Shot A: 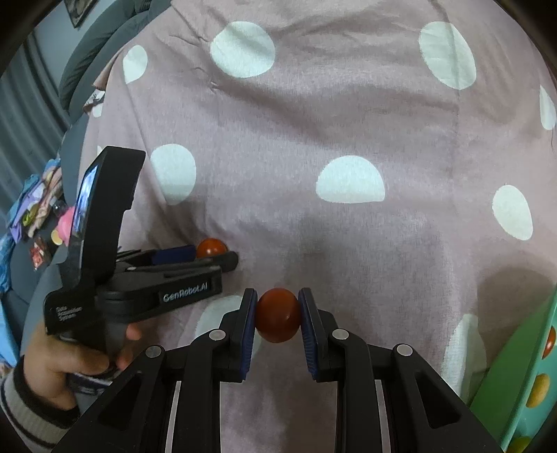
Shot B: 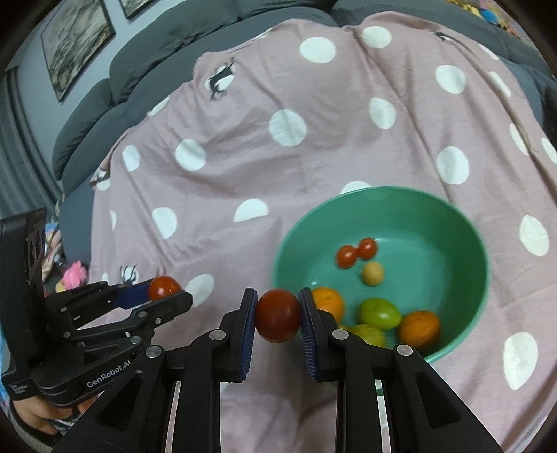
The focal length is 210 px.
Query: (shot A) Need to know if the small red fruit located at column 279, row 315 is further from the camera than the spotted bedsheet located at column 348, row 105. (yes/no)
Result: No.
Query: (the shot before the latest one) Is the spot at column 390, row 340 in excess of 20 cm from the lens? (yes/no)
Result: No.
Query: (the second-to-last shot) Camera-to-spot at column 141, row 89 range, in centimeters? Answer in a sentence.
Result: In camera coordinates, the spot at column 141, row 89 has a depth of 19.2 cm.
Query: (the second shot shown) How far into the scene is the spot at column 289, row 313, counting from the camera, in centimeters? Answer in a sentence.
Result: The spot at column 289, row 313 lies at roughly 10.4 cm from the camera.
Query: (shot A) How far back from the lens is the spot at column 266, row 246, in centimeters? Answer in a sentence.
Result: From where the picture was taken, the spot at column 266, row 246 is about 19.5 cm away.
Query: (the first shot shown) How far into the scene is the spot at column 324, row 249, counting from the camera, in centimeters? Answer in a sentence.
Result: The depth of the spot at column 324, row 249 is 17.0 cm.
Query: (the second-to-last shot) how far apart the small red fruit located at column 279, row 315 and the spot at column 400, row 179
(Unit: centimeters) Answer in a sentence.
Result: Measured in 3D, the distance from the small red fruit located at column 279, row 315 to the spot at column 400, row 179 is 17.7 cm.
